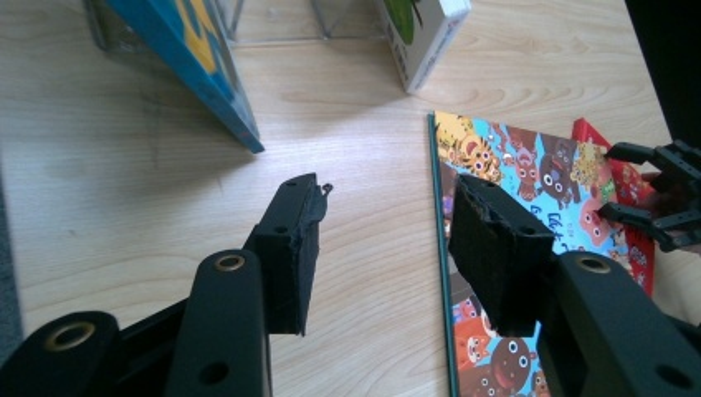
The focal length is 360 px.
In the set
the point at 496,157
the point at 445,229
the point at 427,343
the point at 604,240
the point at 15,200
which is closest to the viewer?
the point at 15,200

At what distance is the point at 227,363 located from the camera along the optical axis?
0.164 ft

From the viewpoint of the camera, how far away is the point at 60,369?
1.93 inches

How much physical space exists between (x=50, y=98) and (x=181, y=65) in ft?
0.49

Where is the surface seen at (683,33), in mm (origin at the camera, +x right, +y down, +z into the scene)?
(951, -469, 1021)

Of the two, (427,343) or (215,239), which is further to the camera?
(427,343)

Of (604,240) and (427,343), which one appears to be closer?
(427,343)

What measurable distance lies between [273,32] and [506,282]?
0.26m

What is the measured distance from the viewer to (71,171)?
7.86 inches

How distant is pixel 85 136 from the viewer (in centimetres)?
20.6

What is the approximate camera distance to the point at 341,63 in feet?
0.98

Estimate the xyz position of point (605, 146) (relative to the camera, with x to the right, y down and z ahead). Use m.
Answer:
(0.326, -0.066, 0.454)

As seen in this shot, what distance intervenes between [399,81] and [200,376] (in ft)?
1.02

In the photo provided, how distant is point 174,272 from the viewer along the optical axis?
213 mm

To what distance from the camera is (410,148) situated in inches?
12.45

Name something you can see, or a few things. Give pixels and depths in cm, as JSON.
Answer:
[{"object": "blue book", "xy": [194, 66], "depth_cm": 11.4}]

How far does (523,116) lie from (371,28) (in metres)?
0.20

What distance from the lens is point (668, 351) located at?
0.167 ft
